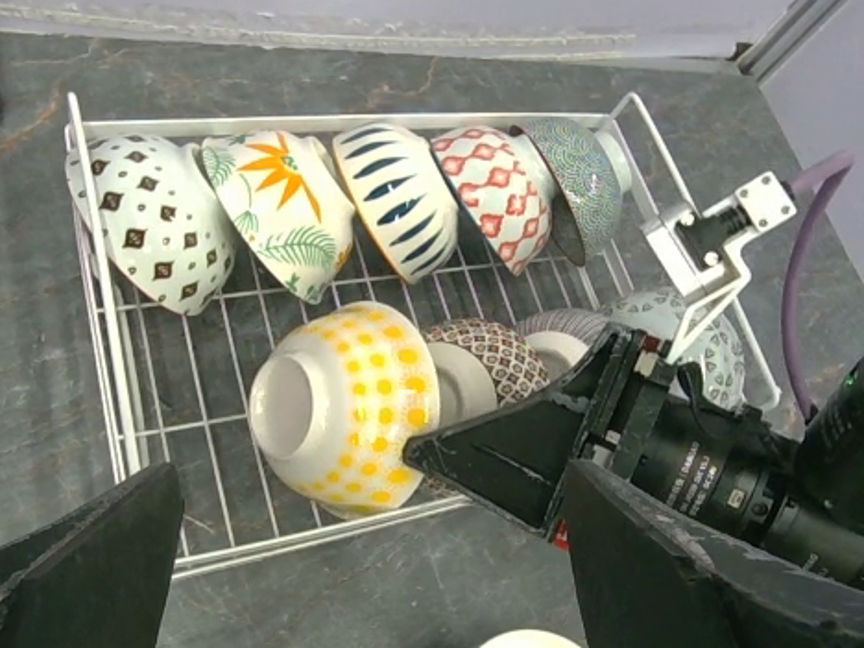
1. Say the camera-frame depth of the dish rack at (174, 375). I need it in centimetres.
48.6
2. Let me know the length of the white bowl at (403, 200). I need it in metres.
0.100
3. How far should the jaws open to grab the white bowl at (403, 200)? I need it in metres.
0.057
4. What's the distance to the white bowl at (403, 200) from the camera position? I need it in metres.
0.439
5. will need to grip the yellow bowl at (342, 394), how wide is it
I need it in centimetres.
9.7
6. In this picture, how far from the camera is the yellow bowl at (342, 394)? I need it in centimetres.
35.2
